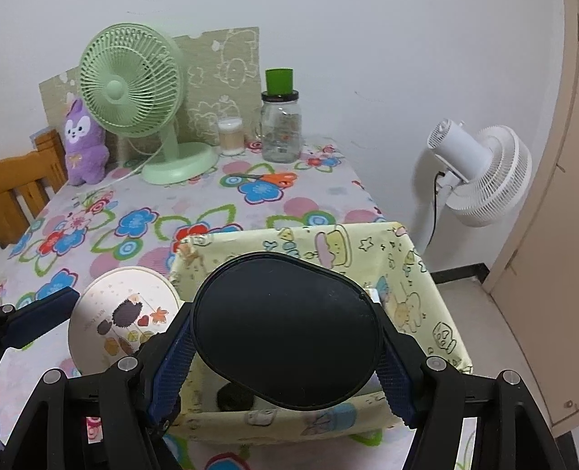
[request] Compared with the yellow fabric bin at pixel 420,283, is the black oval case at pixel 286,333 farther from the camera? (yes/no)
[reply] No
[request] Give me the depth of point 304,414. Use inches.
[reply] 4.8 in
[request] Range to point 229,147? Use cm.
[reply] 58.5 cm
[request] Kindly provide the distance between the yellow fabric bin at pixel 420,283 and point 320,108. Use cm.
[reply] 55.2 cm
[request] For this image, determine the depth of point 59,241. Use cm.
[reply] 37.8 cm
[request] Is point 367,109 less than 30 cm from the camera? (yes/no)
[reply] No
